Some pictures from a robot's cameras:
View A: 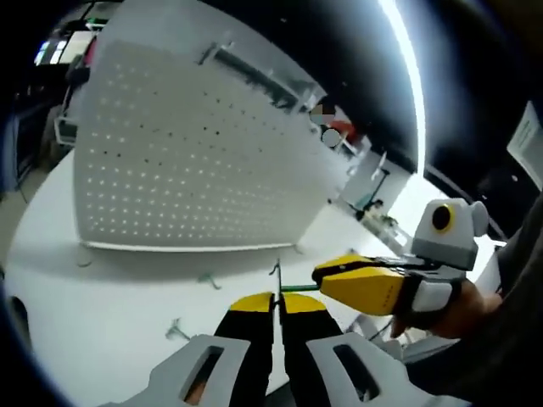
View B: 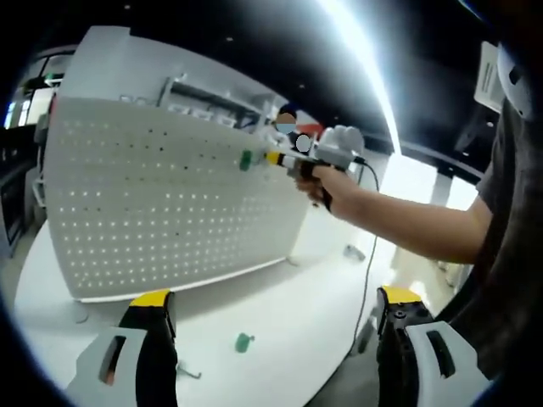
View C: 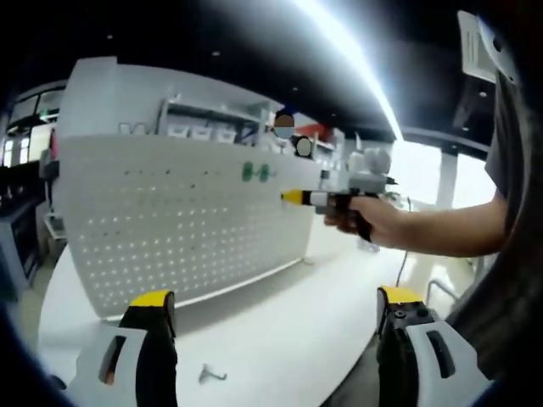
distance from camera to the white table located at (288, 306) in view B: 0.42 metres
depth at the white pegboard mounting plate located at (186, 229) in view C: 0.33 metres
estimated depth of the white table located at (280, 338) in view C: 0.31 metres
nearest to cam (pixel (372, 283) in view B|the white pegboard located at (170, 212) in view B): the white pegboard located at (170, 212) in view B
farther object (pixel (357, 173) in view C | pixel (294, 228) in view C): pixel (294, 228) in view C
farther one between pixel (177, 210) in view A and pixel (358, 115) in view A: pixel (358, 115) in view A
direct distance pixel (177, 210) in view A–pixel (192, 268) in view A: 0.14 metres
